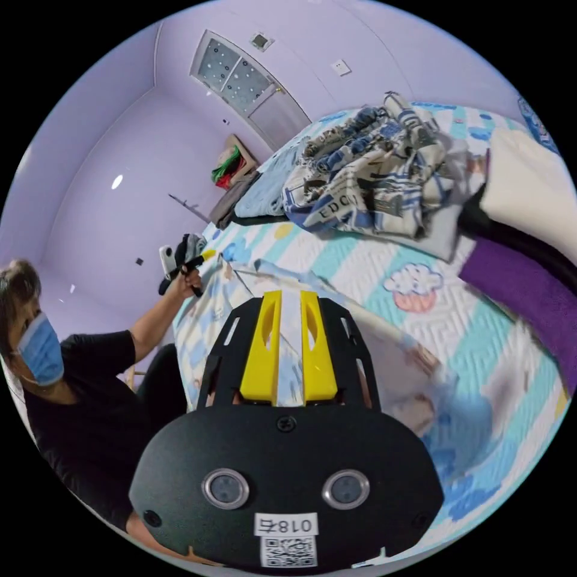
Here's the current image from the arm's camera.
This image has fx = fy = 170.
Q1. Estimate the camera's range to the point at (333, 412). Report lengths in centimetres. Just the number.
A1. 4.7

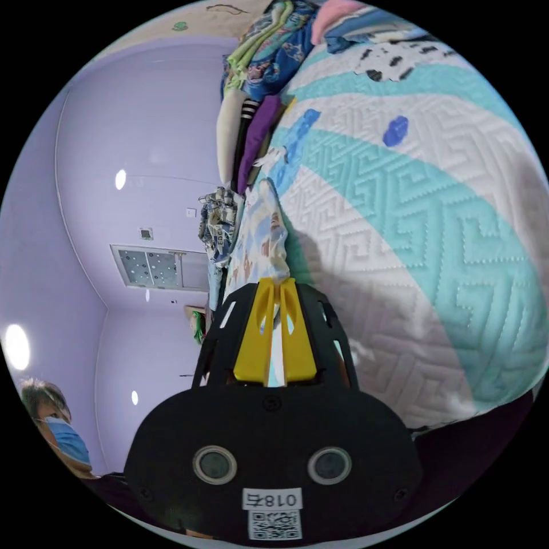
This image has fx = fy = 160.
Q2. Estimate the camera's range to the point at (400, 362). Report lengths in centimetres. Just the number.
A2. 7.1

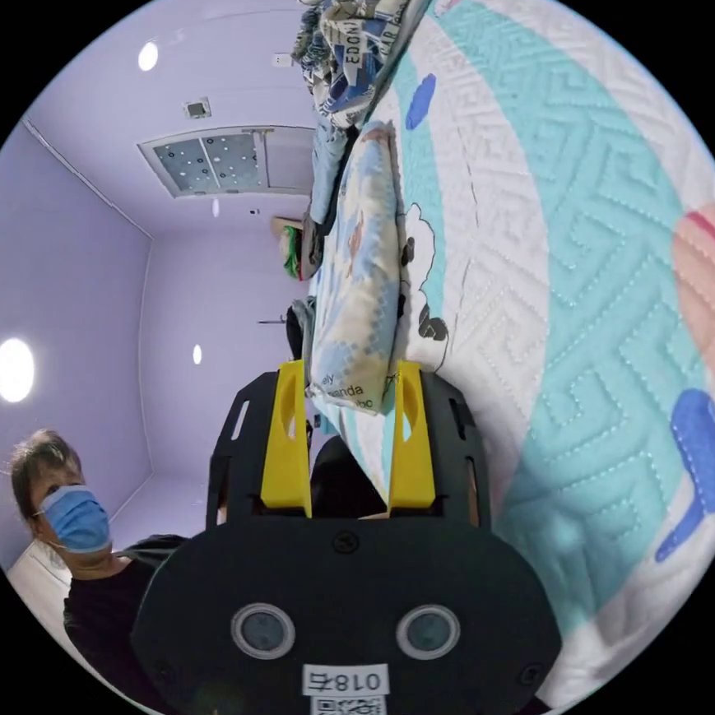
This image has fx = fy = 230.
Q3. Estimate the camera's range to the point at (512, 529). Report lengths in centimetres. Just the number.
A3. 7.0

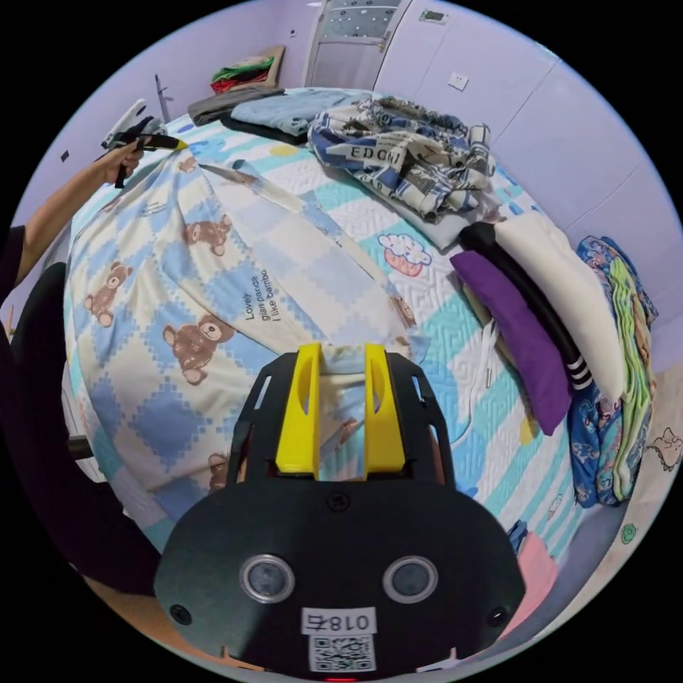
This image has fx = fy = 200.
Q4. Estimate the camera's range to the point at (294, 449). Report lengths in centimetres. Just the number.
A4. 6.3

